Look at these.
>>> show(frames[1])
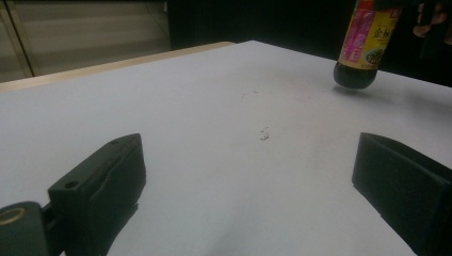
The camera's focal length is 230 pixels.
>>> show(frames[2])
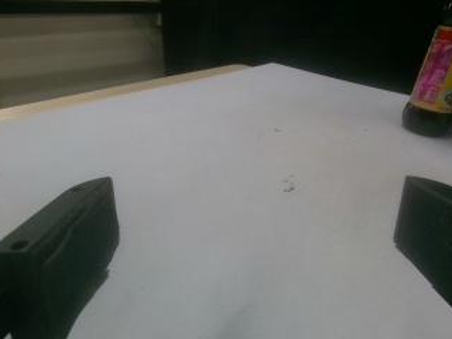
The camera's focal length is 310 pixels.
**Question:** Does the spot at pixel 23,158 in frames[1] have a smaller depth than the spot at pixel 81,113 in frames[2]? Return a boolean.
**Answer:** true

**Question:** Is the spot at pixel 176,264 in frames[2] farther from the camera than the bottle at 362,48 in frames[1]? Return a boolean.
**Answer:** false

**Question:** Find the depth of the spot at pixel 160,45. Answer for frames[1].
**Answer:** 1.858 m

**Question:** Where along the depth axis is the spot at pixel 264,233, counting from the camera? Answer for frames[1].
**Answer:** 0.169 m

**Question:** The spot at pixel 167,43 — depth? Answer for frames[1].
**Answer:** 1.906 m

